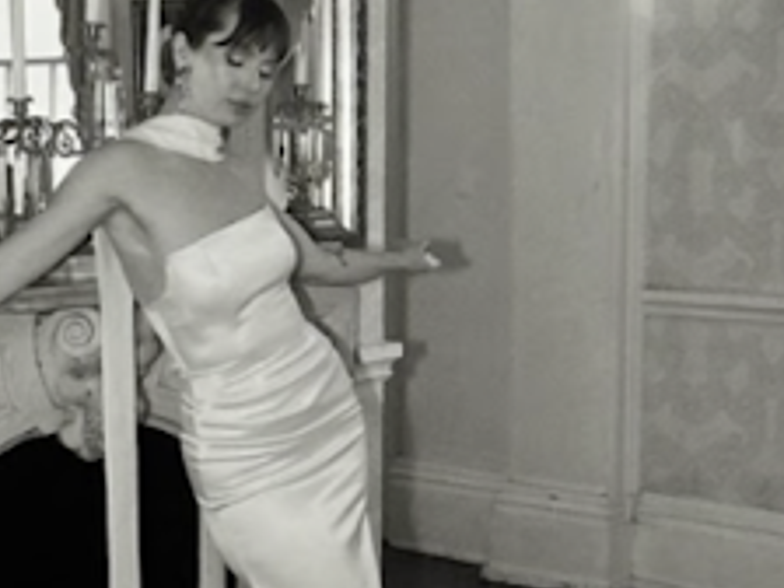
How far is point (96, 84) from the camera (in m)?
3.449
